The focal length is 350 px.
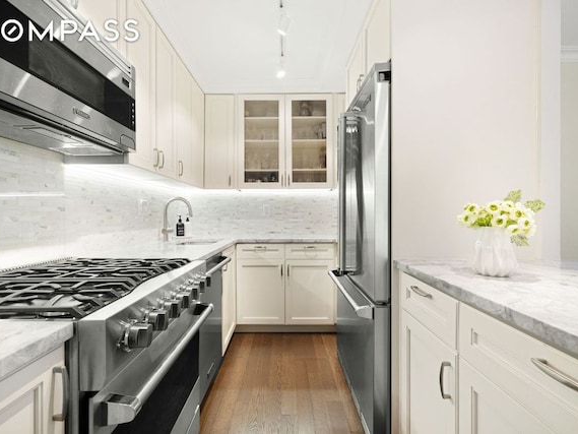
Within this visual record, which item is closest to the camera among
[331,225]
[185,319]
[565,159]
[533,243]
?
[185,319]

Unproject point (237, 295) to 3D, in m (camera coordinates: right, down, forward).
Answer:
(-0.50, 0.76, 3.34)

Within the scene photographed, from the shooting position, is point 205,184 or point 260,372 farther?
point 205,184

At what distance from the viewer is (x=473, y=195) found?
1637 millimetres

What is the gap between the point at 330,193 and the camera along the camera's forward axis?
3.89 m

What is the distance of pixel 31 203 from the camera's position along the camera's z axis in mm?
1476

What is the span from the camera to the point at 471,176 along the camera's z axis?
1639 millimetres

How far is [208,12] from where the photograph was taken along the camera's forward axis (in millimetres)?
2254

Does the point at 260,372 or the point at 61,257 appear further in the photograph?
the point at 260,372

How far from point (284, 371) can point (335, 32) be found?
2.47 metres

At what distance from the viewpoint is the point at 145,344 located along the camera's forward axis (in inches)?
34.2

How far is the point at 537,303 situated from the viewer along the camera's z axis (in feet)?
2.76

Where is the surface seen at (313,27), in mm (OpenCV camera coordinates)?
(171, -1343, 2459)

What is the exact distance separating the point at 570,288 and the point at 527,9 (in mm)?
1354

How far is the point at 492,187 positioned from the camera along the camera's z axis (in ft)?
5.38

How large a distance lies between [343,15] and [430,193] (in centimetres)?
138

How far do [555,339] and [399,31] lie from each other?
57.5 inches

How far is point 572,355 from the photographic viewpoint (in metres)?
0.65

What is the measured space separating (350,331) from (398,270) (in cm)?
71

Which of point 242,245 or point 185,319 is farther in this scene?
point 242,245

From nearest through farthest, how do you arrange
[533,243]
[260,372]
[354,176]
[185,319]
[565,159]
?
1. [185,319]
2. [533,243]
3. [354,176]
4. [260,372]
5. [565,159]

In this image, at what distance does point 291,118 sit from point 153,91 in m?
1.75

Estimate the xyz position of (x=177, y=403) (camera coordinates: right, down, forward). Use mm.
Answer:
(-435, 721, 1331)
